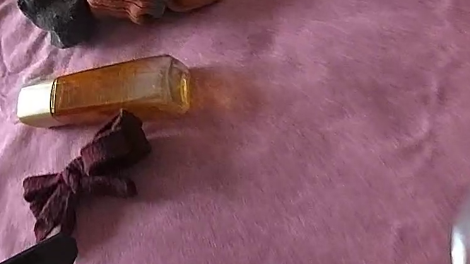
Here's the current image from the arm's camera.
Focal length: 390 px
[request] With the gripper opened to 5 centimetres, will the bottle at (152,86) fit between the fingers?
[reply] Yes
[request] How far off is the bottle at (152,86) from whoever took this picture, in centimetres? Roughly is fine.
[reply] Approximately 20 centimetres
